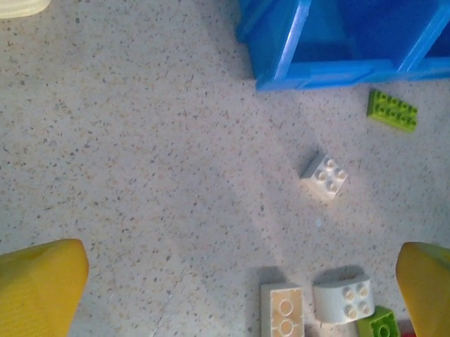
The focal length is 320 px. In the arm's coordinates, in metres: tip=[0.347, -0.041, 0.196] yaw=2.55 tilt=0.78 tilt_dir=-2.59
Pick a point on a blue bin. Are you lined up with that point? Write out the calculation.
Blue bin: at (334, 18)
Spot straight below the gripper: (158, 228)
Gap right in the picture: about 0.184 m
Gap up in the picture: about 0.234 m
Picture right, in the arm's axes = (cos(yaw), sin(yaw)) = (cos(2.55), sin(2.55)) = (-0.830, 0.558)
Picture up, in the arm's axes = (-sin(yaw), cos(yaw)) = (-0.558, -0.830)
Move = gap right * picture right + gap up * picture up = 0.184 * (-0.830, 0.558) + 0.234 * (-0.558, -0.830) = (-0.283, -0.092) m
Target = tip + move = (0.347, -0.041) + (-0.283, -0.092) = (0.064, -0.133) m
Distance to move = sqrt((-0.283)^2 + (-0.092)^2) = 0.298 m
Lined up (within 0.02 m)? 0.298 >= 0.02, so no
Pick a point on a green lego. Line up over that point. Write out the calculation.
Green lego: at (385, 109)
Spot straight below the gripper: (158, 228)
Gap right in the picture: about 0.244 m
Gap up in the picture: about 0.130 m
Picture right, in the arm's axes = (cos(yaw), sin(yaw)) = (cos(2.55), sin(2.55)) = (-0.830, 0.558)
Picture up, in the arm's axes = (-sin(yaw), cos(yaw)) = (-0.558, -0.830)
Move = gap right * picture right + gap up * picture up = 0.244 * (-0.830, 0.558) + 0.130 * (-0.558, -0.830) = (-0.275, 0.028) m
Target = tip + move = (0.347, -0.041) + (-0.275, 0.028) = (0.072, -0.013) m
Distance to move = sqrt((-0.275)^2 + 0.028^2) = 0.276 m
Lined up to begin with (within 0.02 m)? 0.276 >= 0.02, so no
